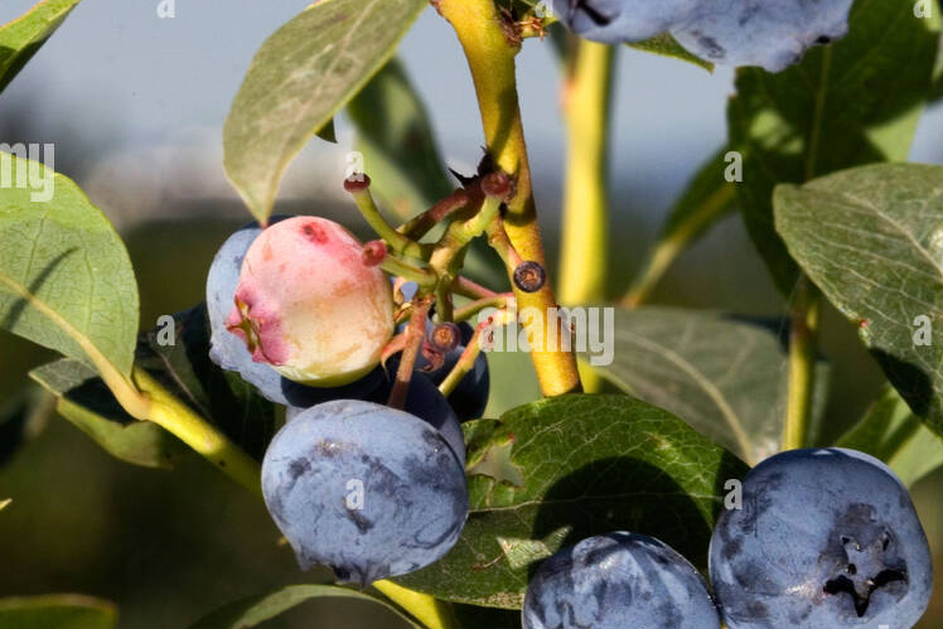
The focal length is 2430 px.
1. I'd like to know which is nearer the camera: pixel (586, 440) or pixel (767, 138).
Pixel (586, 440).
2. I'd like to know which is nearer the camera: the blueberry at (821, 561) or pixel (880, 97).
The blueberry at (821, 561).
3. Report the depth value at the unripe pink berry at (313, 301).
~17.4 cm.
